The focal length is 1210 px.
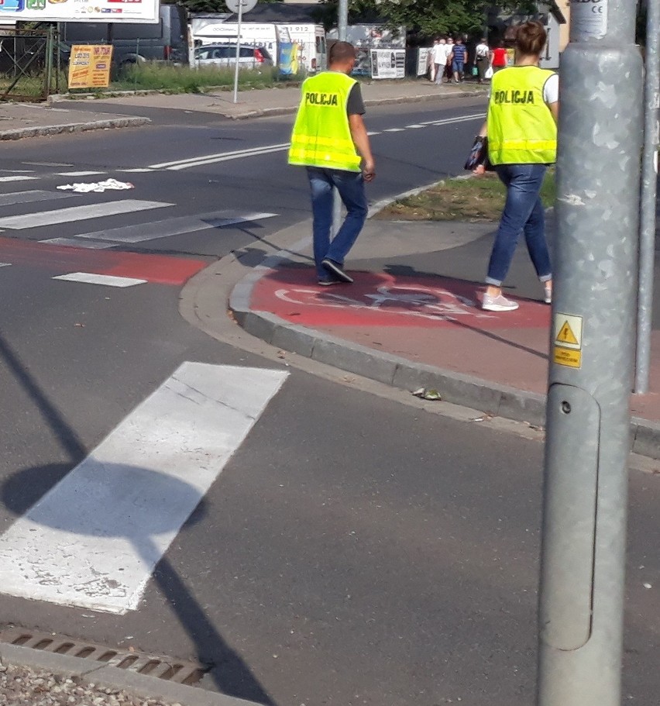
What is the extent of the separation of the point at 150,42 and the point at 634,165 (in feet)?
150

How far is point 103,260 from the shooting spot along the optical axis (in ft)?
35.1

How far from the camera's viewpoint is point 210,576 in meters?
4.52

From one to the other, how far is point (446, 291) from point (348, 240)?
922 millimetres

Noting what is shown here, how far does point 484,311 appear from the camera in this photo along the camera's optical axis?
872cm

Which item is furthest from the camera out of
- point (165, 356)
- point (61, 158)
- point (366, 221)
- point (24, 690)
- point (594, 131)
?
point (61, 158)

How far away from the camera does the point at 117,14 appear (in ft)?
125

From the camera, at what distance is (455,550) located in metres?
4.82

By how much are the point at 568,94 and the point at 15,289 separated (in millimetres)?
7456

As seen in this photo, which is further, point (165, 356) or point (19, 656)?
point (165, 356)

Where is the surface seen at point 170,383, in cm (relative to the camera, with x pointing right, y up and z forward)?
(-93, -18, 703)

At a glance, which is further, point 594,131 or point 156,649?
point 156,649

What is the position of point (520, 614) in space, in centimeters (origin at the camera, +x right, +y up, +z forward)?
(68, -93, 429)

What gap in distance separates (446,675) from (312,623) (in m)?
0.54

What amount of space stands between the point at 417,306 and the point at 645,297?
2554 mm

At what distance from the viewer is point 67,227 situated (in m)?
12.3

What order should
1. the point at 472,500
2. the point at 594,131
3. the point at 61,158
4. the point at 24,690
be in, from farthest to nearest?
1. the point at 61,158
2. the point at 472,500
3. the point at 24,690
4. the point at 594,131

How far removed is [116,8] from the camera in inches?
1499

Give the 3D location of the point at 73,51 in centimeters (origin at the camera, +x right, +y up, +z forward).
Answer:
(-667, 785, 3161)

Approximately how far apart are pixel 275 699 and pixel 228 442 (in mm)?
2436

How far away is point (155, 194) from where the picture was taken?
14984 mm

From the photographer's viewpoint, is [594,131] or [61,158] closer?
[594,131]

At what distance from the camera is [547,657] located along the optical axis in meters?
2.51
